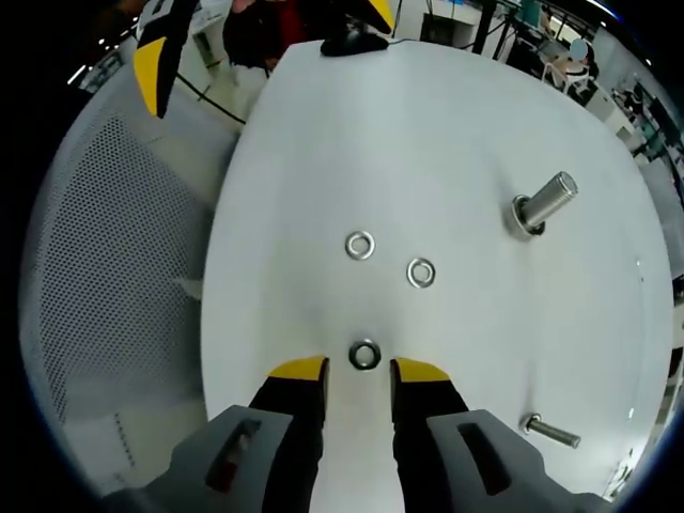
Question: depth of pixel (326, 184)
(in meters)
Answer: about 0.158 meters

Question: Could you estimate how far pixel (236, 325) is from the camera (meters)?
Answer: about 0.131 meters

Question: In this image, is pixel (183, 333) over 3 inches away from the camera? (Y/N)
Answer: Y

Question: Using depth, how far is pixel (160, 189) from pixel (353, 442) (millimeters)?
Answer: about 225 millimeters

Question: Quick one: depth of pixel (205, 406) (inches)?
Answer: about 4.6 inches

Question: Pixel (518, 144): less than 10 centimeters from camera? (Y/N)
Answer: N

